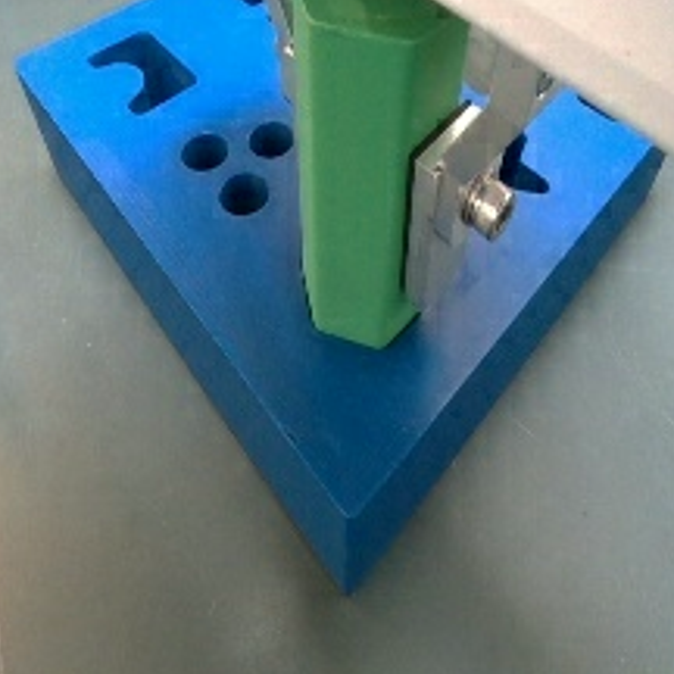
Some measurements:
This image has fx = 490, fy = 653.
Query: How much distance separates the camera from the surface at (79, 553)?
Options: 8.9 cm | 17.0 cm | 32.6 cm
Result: 17.0 cm
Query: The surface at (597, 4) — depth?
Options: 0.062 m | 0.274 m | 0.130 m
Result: 0.062 m
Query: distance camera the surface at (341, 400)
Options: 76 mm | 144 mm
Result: 144 mm
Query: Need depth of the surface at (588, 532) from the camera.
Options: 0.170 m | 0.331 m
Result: 0.170 m
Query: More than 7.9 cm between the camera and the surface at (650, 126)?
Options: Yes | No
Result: No
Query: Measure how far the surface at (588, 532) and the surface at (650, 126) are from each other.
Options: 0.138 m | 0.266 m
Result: 0.138 m
